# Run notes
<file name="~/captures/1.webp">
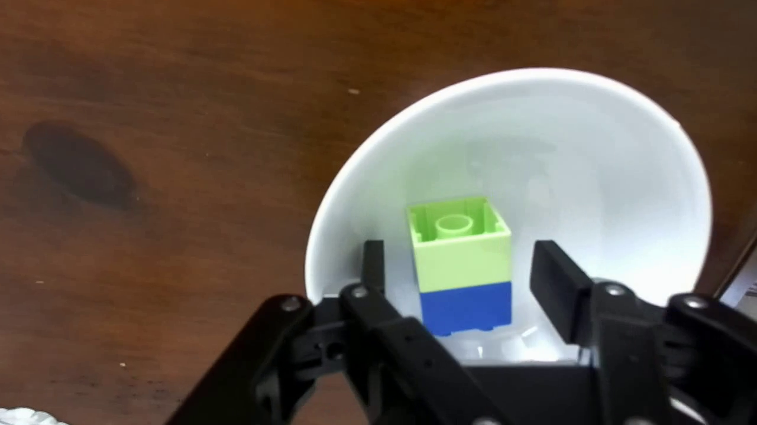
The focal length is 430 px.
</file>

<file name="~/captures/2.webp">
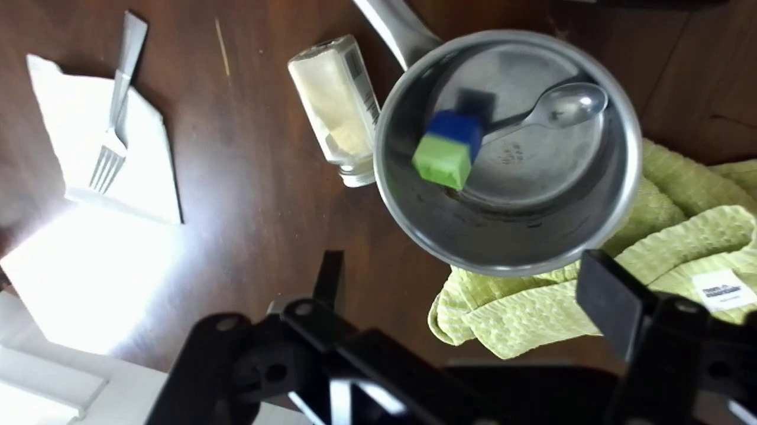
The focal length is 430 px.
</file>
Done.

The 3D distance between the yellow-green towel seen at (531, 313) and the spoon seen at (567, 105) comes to 19.0 cm.
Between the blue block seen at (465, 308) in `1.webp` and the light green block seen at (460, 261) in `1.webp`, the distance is 1.8 cm.
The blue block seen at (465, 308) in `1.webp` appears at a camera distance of 14.7 cm.
